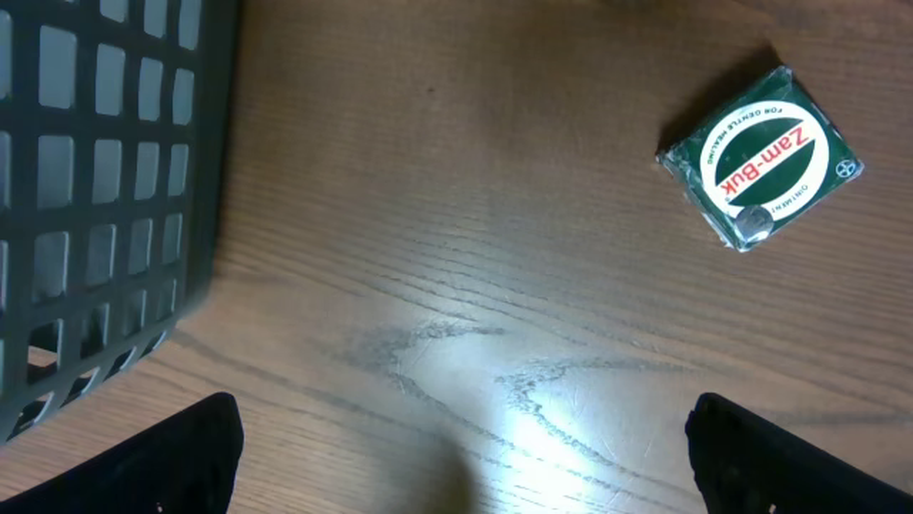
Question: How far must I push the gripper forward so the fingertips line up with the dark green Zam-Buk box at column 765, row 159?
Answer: Approx. 0.145 metres.

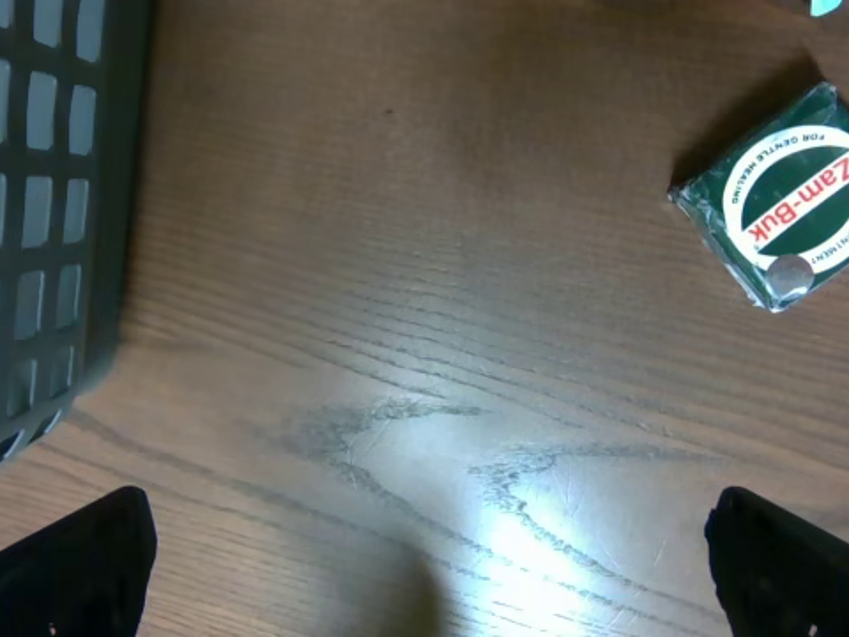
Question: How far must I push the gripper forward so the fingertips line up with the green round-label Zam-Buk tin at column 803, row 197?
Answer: Approx. 0.143 metres.

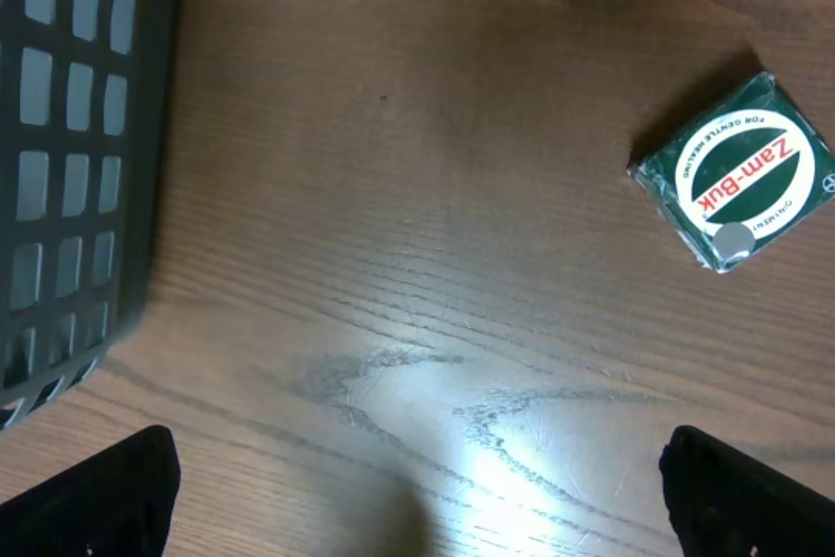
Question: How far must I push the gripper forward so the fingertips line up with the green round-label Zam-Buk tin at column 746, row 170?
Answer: Approx. 0.144 metres.

